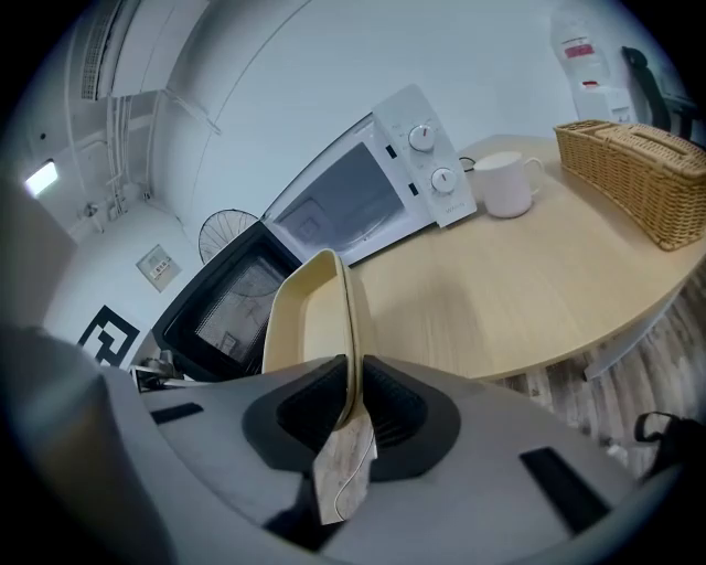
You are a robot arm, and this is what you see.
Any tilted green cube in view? no
